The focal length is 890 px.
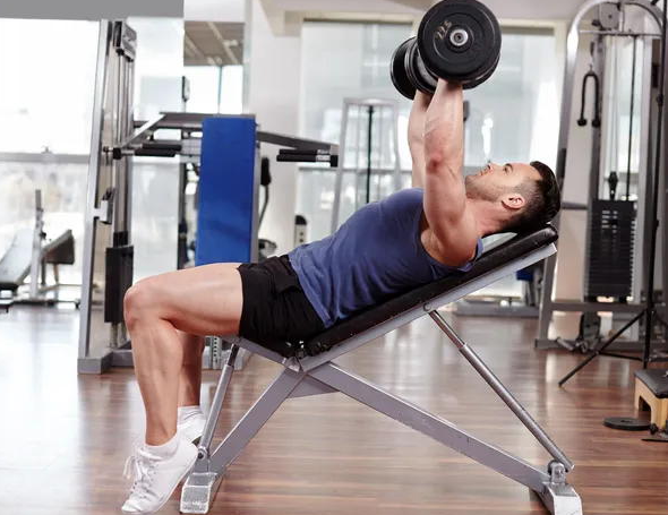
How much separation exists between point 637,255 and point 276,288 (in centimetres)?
323

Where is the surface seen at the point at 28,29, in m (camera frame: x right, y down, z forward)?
(-2.28, -1.70, 6.61)

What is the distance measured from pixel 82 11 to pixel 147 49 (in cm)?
54

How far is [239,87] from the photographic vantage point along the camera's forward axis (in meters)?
4.83

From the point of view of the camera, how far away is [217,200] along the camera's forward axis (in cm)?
347

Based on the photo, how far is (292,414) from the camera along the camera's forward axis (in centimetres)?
303

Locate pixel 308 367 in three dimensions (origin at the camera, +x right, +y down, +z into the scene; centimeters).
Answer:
(-6, 25, 202)

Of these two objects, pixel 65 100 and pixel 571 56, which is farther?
pixel 65 100

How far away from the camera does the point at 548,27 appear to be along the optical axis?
23.8 ft

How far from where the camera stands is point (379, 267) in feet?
6.43

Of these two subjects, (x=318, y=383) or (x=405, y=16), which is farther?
(x=405, y=16)

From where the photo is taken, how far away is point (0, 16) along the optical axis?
21.6 ft

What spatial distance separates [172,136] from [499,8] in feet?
8.48

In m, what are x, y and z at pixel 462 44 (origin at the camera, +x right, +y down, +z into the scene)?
(0.24, -0.40, 1.65)

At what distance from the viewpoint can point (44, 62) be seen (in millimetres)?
6653

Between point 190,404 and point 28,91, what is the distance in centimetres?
520

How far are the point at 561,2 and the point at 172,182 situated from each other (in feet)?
10.6

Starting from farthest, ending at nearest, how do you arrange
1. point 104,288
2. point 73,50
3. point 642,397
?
point 73,50
point 104,288
point 642,397

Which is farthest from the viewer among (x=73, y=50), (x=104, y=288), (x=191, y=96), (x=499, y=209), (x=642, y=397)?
(x=73, y=50)

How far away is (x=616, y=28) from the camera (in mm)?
4559

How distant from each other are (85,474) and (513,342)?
119 inches

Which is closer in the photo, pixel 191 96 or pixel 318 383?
pixel 318 383

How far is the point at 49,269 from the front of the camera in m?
6.71
